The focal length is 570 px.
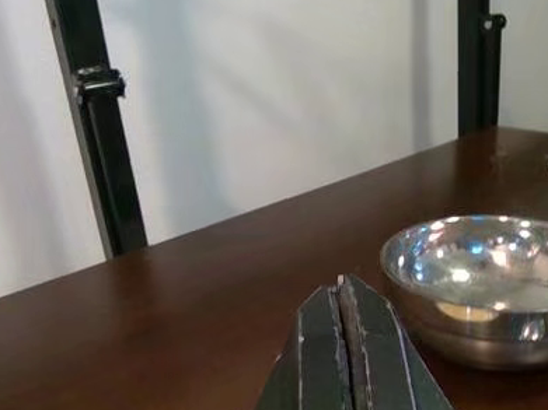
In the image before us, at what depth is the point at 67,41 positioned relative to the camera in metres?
0.714

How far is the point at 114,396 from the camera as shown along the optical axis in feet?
1.329

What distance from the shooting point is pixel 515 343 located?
0.352 metres

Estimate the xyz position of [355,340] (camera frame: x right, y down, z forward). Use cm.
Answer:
(1.2, 2.1, 8.4)

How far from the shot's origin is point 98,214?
0.803 m

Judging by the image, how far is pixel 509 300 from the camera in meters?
0.425

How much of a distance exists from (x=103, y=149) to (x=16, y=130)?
0.174 metres

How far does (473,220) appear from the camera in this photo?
0.468 meters

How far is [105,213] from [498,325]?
57.7 cm

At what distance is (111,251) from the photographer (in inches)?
31.66

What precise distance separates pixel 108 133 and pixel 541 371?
589mm

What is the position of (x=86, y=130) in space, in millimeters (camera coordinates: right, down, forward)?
(-246, -97, 751)

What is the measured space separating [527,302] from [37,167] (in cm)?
71.7

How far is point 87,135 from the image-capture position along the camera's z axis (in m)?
0.754

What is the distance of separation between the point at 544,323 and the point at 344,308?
0.302 m

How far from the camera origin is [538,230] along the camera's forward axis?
17.61 inches

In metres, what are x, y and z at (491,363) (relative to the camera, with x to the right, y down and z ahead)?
(0.143, 0.104, 0.362)
